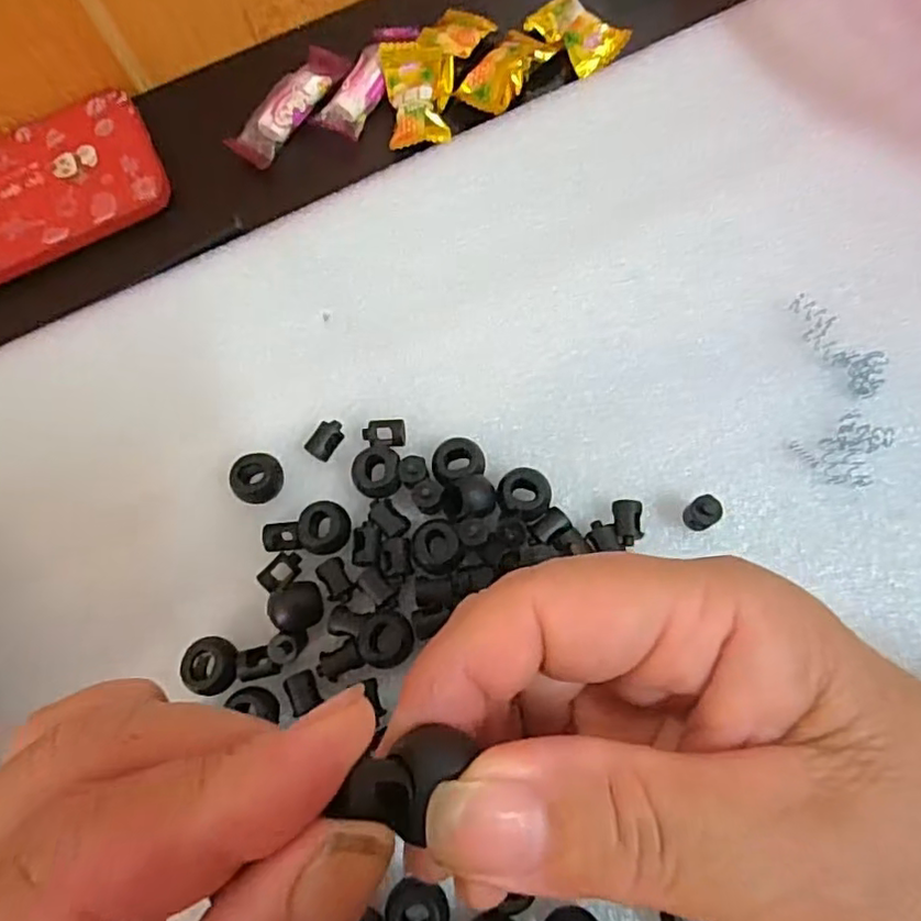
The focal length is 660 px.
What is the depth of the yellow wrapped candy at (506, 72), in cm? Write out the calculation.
Edge pixels: (534, 38), (473, 108)
Physical size: about 4.1 cm
Size in pixels = sqrt((534 - 473)^2 + (108 - 38)^2) = 93 px
Depth = focal length * physical size / size in pixels = 660 * 4.1 / 93 = 29.1 cm
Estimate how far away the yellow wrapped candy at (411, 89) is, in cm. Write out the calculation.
Edge pixels: (415, 40), (415, 146)
Physical size: about 4.5 cm
Size in pixels = 146 - 40 = 106 px
Depth = focal length * physical size / size in pixels = 660 * 4.5 / 106 = 28.0 cm
